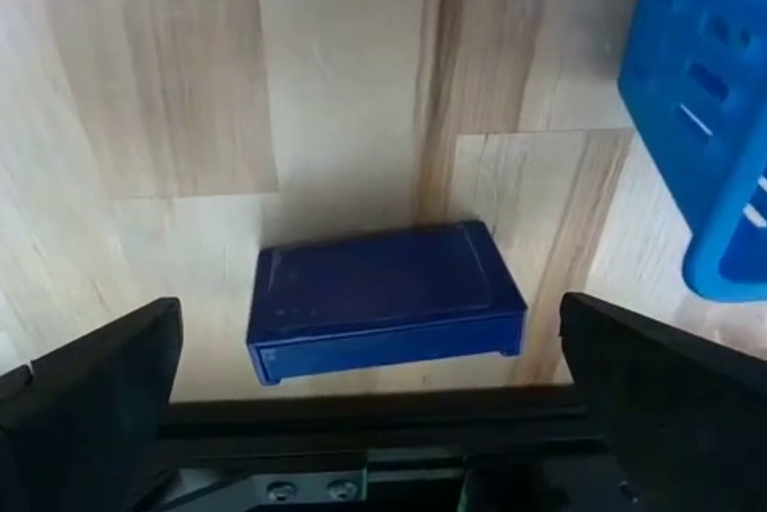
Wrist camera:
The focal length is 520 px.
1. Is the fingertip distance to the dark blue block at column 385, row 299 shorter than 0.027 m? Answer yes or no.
yes
